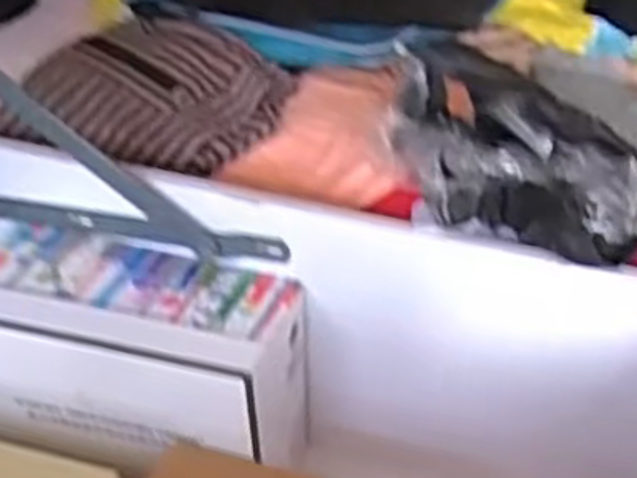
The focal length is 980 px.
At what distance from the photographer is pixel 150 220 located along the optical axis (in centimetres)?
93.7

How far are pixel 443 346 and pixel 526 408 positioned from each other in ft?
0.34

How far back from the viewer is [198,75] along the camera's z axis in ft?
3.53

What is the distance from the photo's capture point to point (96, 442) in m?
0.91

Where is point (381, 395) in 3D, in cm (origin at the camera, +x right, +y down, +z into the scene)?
(6.7, 16.3, 100.6)

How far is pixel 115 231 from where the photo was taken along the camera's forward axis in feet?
3.14

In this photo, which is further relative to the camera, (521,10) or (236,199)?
(521,10)

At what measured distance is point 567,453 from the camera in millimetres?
947

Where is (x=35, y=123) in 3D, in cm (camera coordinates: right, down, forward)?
(-24.5, -9.9, 93.4)

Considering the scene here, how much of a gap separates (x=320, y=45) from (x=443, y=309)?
38.6 centimetres

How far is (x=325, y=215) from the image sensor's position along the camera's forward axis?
2.864 feet

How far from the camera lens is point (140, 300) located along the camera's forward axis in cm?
88.1

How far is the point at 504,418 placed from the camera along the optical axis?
38.04 inches

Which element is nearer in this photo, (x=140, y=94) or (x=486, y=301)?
(x=486, y=301)

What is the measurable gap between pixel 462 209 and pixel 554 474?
1.056 ft

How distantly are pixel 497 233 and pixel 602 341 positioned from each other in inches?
5.48

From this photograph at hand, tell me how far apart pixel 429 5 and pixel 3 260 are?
71.4 centimetres

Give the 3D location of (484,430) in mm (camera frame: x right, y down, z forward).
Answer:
(172, 197, 983)

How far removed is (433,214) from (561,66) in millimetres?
397

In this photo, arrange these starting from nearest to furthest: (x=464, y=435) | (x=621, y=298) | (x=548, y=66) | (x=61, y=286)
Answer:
1. (x=621, y=298)
2. (x=61, y=286)
3. (x=464, y=435)
4. (x=548, y=66)

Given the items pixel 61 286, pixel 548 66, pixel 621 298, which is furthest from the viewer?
pixel 548 66

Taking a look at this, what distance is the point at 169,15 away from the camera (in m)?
1.20
